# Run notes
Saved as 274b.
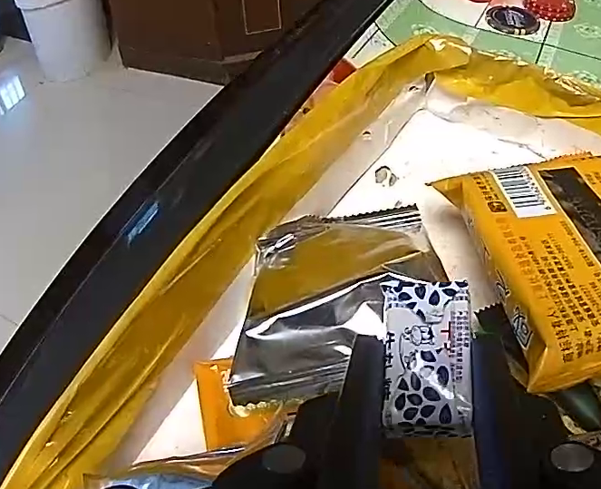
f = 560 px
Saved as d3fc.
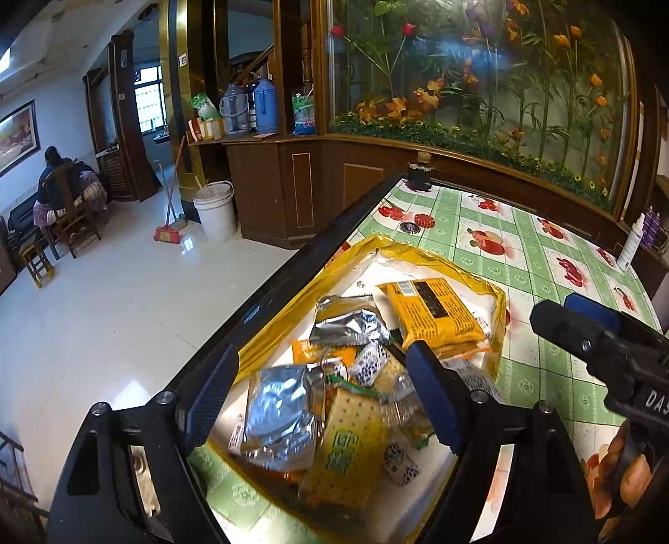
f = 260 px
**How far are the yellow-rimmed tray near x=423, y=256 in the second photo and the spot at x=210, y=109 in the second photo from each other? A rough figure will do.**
1.82 meters

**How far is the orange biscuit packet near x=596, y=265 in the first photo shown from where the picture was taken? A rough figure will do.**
0.14 meters

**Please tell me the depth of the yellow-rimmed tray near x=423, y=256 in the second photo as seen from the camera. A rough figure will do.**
0.30 meters

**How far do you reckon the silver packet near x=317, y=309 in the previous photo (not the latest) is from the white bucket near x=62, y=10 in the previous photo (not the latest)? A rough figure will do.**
1.74 meters

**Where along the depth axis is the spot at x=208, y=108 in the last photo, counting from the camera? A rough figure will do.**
1.40 meters

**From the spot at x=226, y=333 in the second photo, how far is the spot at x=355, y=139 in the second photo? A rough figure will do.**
1.25 meters

